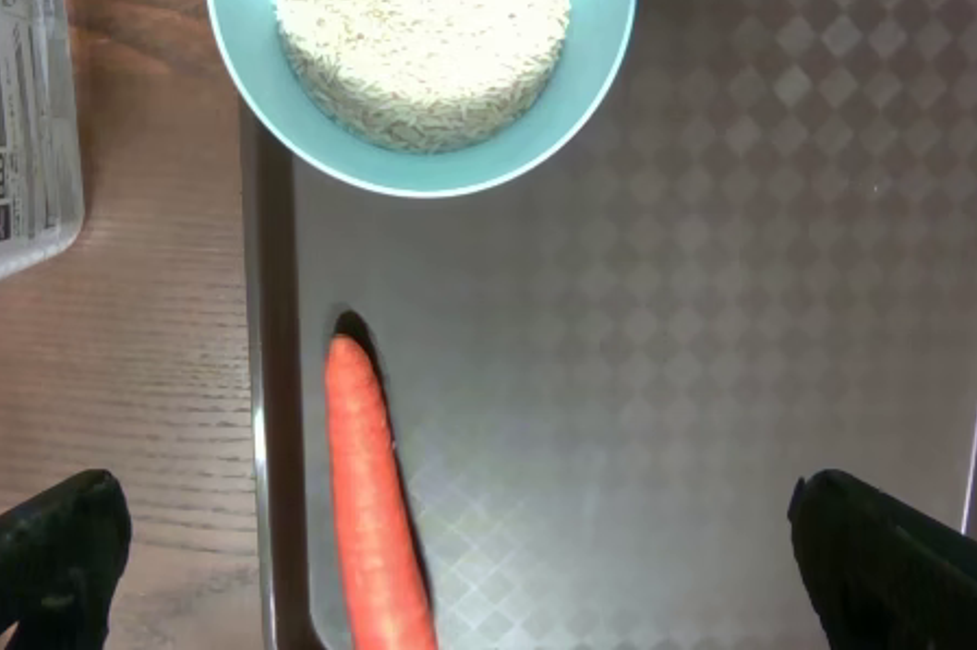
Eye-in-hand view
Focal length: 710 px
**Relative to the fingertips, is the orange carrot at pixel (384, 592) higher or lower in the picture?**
lower

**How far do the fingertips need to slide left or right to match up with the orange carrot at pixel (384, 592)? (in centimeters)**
left: 3 cm

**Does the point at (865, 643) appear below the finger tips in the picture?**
yes

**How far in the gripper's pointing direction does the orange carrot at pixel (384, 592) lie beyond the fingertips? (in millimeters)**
~102 mm

